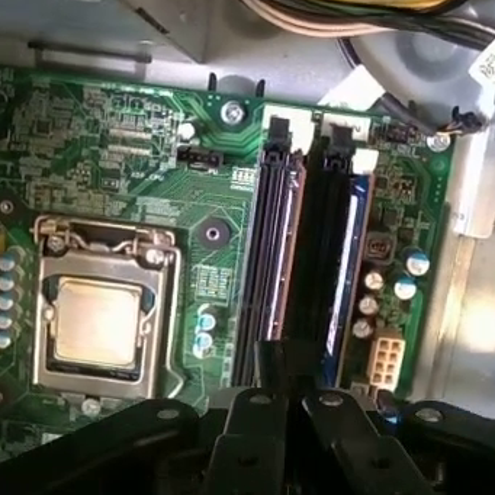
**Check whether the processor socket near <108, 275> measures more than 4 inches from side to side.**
No

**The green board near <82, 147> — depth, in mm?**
I'd estimate 201 millimeters.

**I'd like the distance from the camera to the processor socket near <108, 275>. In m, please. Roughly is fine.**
Somewhere near 0.20 meters.

